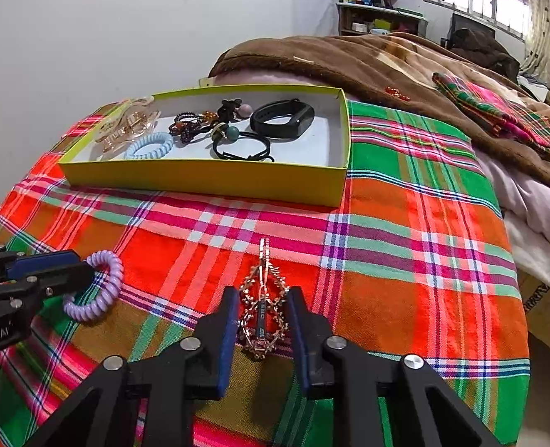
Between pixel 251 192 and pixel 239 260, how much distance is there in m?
0.05

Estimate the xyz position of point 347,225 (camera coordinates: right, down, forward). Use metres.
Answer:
(0.046, 0.001, 0.157)

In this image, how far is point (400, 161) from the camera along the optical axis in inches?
7.94

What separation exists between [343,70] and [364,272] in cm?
40.7

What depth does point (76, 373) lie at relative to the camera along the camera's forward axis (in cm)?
9.2

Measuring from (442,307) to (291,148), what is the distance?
17.0 centimetres

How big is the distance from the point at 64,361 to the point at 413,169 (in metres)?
0.29

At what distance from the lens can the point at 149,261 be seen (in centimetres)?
14.5

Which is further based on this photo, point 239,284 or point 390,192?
point 390,192

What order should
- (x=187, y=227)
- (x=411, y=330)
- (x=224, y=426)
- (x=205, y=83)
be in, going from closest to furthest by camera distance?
(x=224, y=426) < (x=411, y=330) < (x=187, y=227) < (x=205, y=83)

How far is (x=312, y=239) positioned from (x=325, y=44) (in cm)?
52.4

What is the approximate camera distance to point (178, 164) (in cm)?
16.4

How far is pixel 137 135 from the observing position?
0.24 m

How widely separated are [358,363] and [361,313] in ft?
0.18

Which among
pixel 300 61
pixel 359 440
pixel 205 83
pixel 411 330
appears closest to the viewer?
pixel 359 440

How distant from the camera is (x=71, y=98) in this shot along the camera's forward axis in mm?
606

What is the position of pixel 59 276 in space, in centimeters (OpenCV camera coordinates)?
(-12.2, 2.9, 10.5)

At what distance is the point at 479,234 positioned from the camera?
0.475 ft

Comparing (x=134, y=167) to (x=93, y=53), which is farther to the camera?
(x=93, y=53)

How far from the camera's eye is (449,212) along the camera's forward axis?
6.34 inches

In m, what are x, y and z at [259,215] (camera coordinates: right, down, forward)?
(-0.010, -0.005, 0.166)

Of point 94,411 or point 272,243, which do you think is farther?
point 272,243

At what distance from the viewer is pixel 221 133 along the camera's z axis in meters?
0.22
